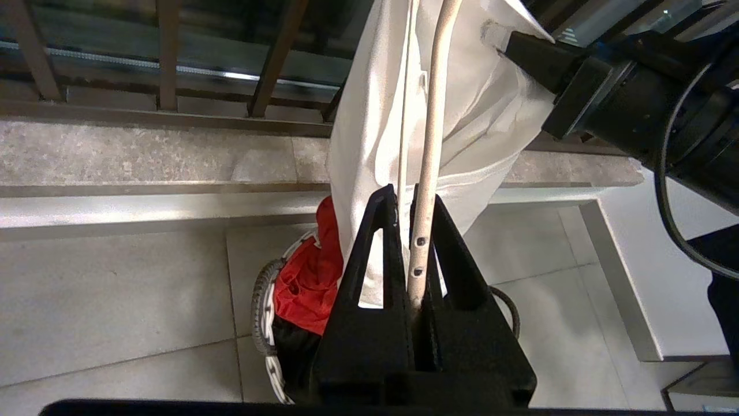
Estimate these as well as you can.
Input: Is it the case that the surface at [620, 321] lies farther from the camera than the surface at [212, 226]?
Output: Yes
Input: Looking at this photo, what's the depth of the surface at [658, 329]? Roughly is fine. Tell me briefly.
Output: 127cm.
Input: So which is further, the surface at [717, 396] or the surface at [134, 25]? Answer in a sentence.
Output: The surface at [717, 396] lies farther out.
Input: So how far is the surface at [163, 262] from the surface at [212, 226]? Roughly is fine. Tell me briefly.
Output: Roughly 12cm.
Input: depth of the surface at [582, 155]
Roughly is fine. Answer in a sentence.
Output: I'd say 107cm.
Input: Can you tell if the surface at [163, 262] is more than 40cm away from the camera?
Output: Yes
Input: What's the straight distance from the surface at [717, 396] over to the surface at [658, 329]? Roughly is fine. Answer in a sentence.
Output: It's about 23cm.
